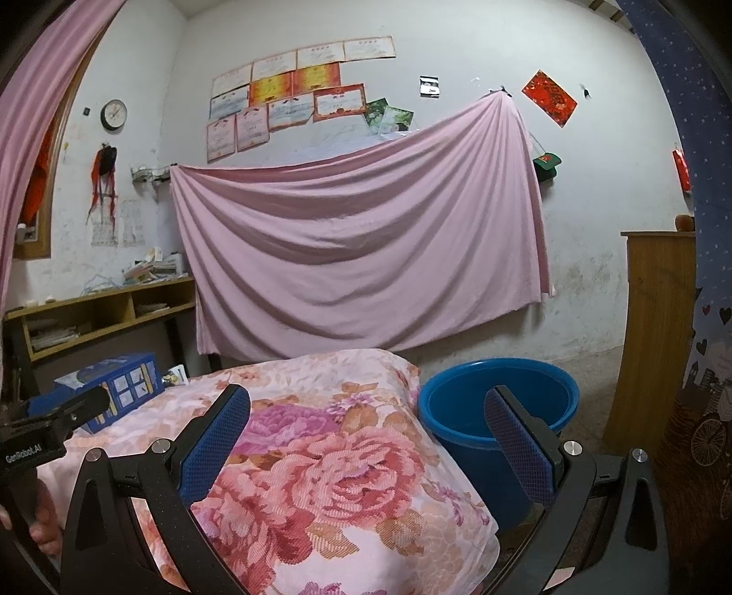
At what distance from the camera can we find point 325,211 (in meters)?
1.232

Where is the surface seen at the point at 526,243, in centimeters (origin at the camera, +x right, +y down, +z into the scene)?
(76.6, -28.9, 113.9)

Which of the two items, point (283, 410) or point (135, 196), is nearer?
point (283, 410)

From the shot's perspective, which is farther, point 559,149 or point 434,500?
point 559,149

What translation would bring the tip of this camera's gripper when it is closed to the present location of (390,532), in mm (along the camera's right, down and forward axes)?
(16, 112, 9)

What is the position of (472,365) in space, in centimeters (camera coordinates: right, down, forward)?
(21.3, 11.8, 51.1)

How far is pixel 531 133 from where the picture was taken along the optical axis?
1109 millimetres

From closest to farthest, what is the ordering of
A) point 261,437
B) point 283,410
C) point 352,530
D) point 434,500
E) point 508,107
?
1. point 352,530
2. point 434,500
3. point 261,437
4. point 283,410
5. point 508,107

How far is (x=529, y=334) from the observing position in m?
1.294

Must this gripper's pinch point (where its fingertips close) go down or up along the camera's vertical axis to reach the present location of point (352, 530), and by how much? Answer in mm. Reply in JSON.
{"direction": "down", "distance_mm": 110}

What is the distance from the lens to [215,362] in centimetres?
140.0

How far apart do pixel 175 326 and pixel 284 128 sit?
1283 mm

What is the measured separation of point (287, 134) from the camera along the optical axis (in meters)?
1.219

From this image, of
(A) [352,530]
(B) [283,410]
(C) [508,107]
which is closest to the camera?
(A) [352,530]

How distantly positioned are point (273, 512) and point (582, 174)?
1.853 m

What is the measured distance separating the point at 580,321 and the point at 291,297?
1573 millimetres

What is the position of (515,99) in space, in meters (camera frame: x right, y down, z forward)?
(0.846, -1.143, 1.080)

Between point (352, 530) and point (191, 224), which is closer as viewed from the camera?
point (352, 530)

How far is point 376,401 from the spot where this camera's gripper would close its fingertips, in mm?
224

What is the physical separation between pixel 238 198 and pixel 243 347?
0.737m

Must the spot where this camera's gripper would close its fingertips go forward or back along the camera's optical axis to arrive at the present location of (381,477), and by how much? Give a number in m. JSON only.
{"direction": "forward", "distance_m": 0.066}

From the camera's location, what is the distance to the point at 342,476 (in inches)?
7.78

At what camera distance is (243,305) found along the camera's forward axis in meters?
1.253

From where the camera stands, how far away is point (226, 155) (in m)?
1.252

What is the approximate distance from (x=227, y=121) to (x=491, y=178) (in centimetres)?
145.6

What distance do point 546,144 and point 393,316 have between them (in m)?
1.277

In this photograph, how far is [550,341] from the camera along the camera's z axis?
1.290m
